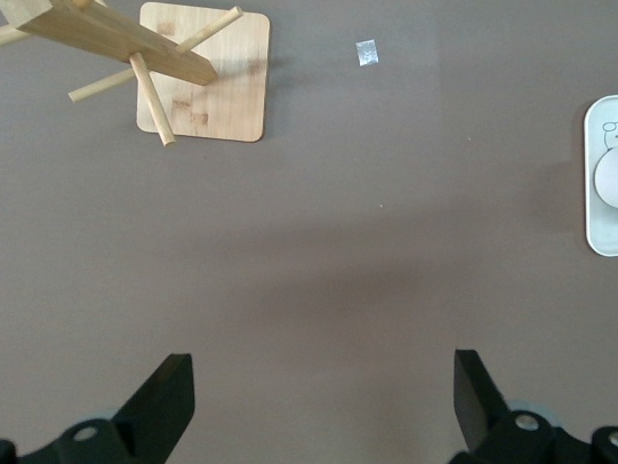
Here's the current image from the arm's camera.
Operator: Along the line the hand is pointing, how far ahead of the fingertips does the wooden peg located at x=138, y=63 lie (mm)? No need to be exact.
Robot: 194 millimetres along the approach axis.
Operator: quick check: the wooden peg located at x=138, y=63 left or right of the tool tip
Robot: It's left for the wooden peg located at x=138, y=63.
Operator: camera view, up or down, to get the fingers pointed at the wooden peg located at x=138, y=63
Robot: Shift up.
